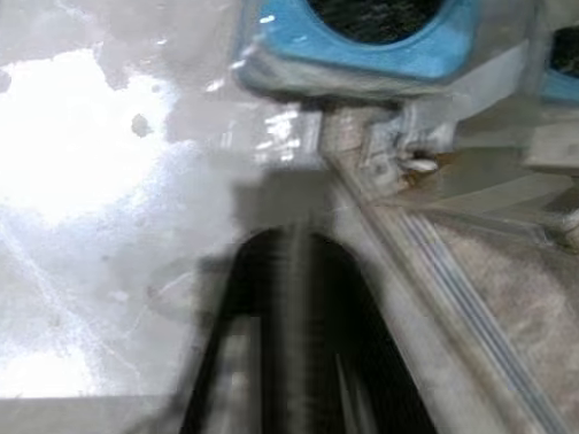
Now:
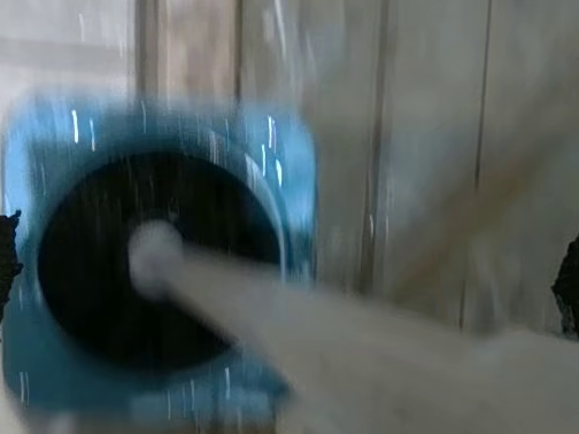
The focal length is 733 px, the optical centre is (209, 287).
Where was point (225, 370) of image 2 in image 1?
[412, 45]
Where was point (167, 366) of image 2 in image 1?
[370, 36]
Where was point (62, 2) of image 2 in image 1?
out of view
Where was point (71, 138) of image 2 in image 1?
out of view
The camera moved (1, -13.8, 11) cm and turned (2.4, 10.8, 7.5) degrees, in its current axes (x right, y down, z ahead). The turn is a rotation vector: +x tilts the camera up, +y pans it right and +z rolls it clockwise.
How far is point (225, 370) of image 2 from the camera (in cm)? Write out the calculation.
Same point in image 1: (412, 45)
Lens distortion: small
With the camera's turn undone = (412, 45) rotated by (-2.4, -10.8, -7.5) degrees = (238, 71)
Shift in y = 71 - 370 = -299 px
Pixels from centre = 71 - 287 = -216 px
Depth = (focal length * move down - pixels from centre * move ahead) / shift = (733 * (-13.8) - (-216) * 11) / (-299) = (-10115.4 - (-2376)) / (-299) = -7739.4 / (-299) = 25.9 cm
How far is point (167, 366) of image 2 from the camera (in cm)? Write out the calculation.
Same point in image 1: (370, 36)
Lens distortion: small
With the camera's turn undone = (370, 36) rotated by (-2.4, -10.8, -7.5) degrees = (198, 65)
Shift in y = 65 - 366 = -301 px
Pixels from centre = 65 - 287 = -222 px
Depth = (focal length * move down - pixels from centre * move ahead) / shift = (733 * (-13.8) - (-222) * 11) / (-301) = (-10115.4 - (-2442)) / (-301) = -7673.4 / (-301) = 25.5 cm
